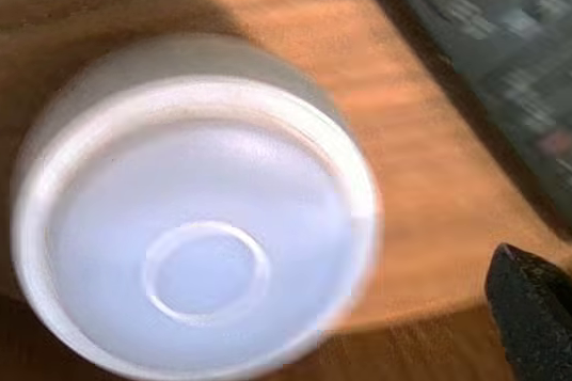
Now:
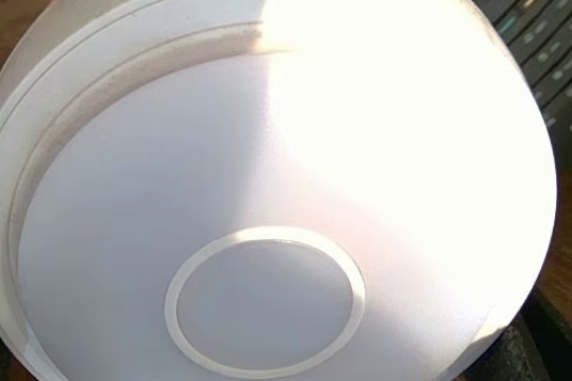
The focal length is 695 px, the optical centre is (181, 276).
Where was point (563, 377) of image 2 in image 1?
on the gripper
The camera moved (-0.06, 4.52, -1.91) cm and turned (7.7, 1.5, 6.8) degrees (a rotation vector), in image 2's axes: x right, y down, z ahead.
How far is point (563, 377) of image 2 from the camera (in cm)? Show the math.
Match in image 1: it moves with the camera, so can't triangulate
Depth by eye ≈ 9.1 cm
